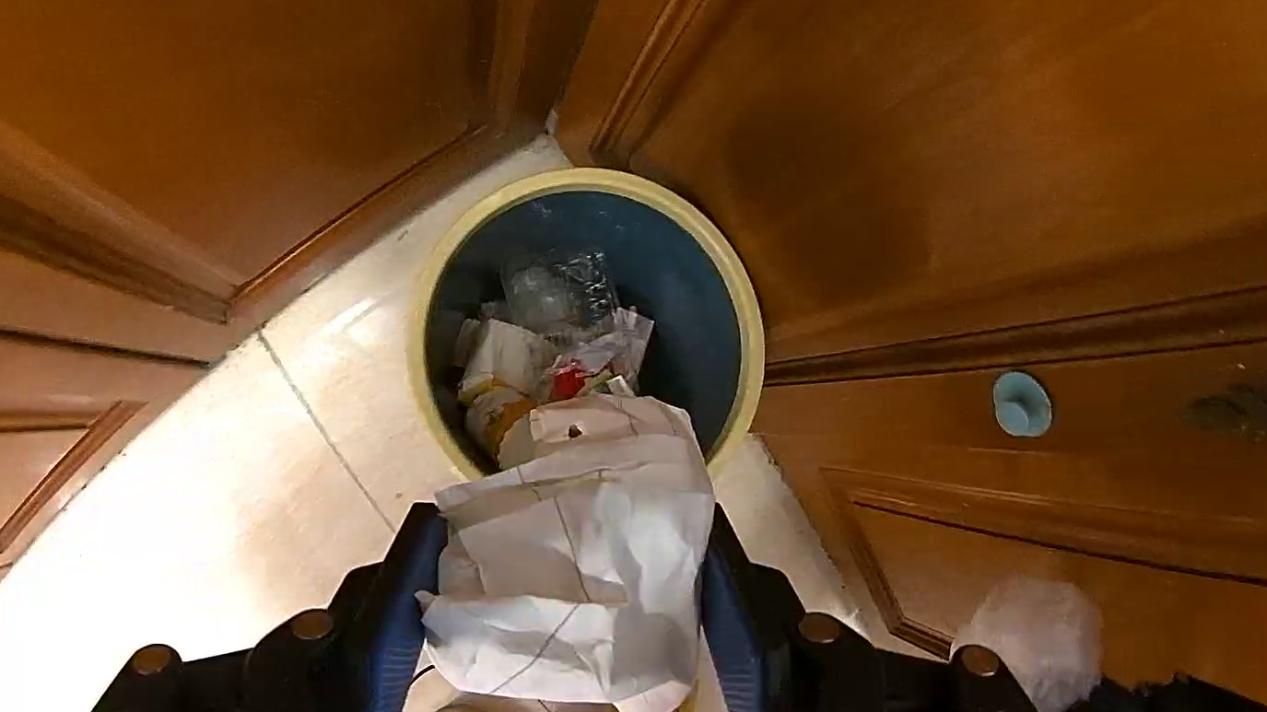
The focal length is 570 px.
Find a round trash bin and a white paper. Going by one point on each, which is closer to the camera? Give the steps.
Round trash bin: pixel (675, 268), depth ~ 42.6 cm
White paper: pixel (568, 567), depth ~ 9.8 cm
Compare the depths: 9.8 < 42.6
Closer: white paper
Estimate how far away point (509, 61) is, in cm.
35.3
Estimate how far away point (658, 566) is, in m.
0.098
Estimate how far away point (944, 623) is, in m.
0.403
